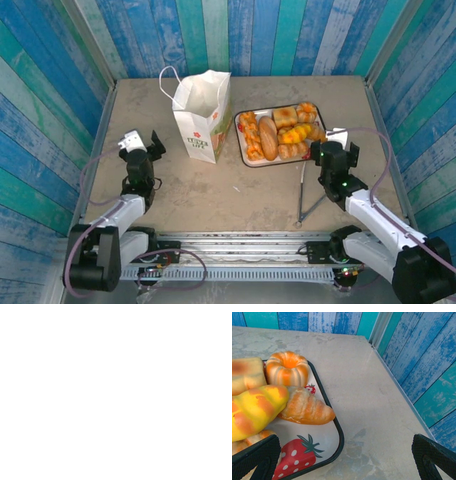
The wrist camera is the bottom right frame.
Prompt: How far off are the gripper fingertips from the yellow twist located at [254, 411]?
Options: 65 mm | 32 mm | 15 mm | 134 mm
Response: 134 mm

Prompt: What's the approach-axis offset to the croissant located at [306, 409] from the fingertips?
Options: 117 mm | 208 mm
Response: 117 mm

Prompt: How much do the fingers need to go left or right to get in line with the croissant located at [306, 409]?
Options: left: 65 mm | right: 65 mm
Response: left: 65 mm

